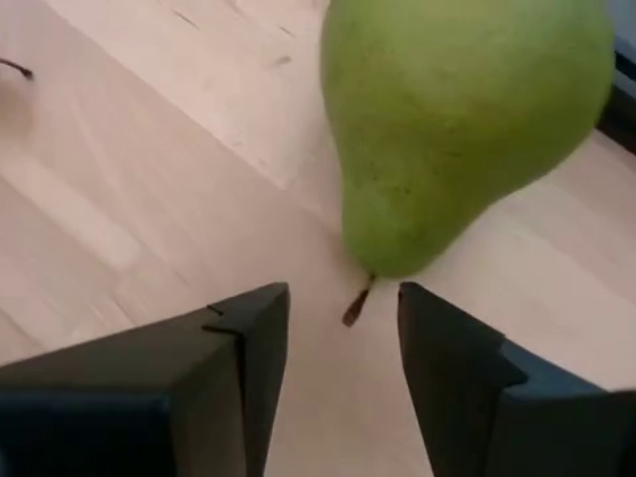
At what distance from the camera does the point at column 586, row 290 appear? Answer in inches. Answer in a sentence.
That's 5.7 inches.

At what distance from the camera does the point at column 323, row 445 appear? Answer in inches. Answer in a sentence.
That's 5.0 inches.

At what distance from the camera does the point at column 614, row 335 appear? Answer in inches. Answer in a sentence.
That's 5.6 inches.

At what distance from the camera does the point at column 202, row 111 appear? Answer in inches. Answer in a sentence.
That's 5.7 inches.

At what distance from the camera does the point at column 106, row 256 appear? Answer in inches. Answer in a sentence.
That's 5.1 inches.

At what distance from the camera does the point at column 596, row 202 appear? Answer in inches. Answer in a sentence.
That's 6.0 inches.

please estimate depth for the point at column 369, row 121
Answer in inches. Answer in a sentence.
That's 3.9 inches.

